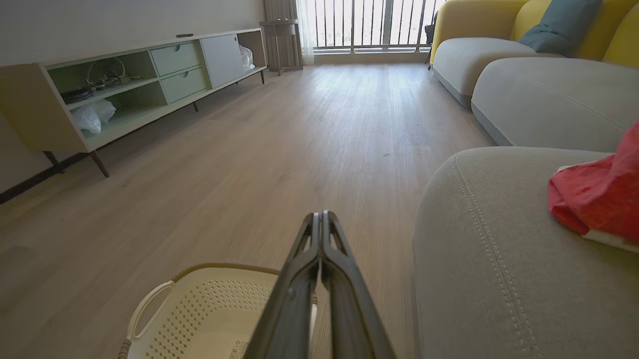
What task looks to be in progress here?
Probably tidying the living room, maybe picking up the red cloth-like item and putting it in the basket.
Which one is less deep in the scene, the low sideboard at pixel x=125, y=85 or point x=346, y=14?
the low sideboard at pixel x=125, y=85
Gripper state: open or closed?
It's closed, with the fingertips together.
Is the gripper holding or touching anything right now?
No, it doesn't appear to be holding anything.
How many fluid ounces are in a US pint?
A US pint is 16 US fluid ounces.
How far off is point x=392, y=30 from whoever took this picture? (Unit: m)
3.07 m
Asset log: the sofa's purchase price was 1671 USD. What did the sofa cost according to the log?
1671 USD
